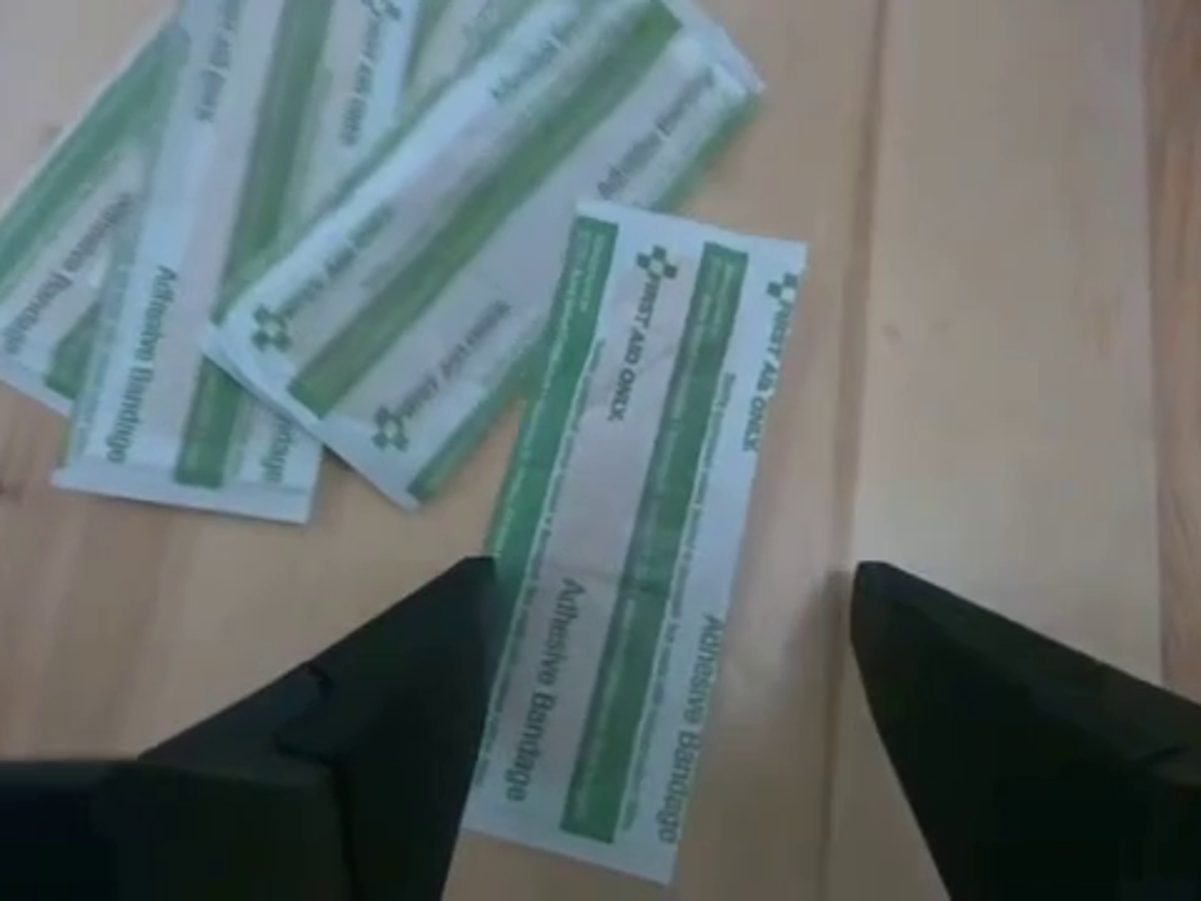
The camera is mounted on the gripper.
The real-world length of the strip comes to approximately 0.09 m.
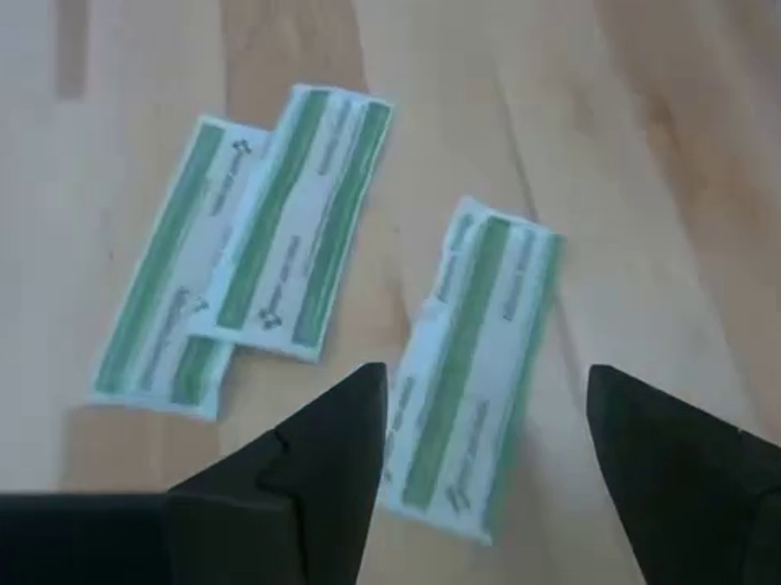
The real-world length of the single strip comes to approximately 0.09 m.
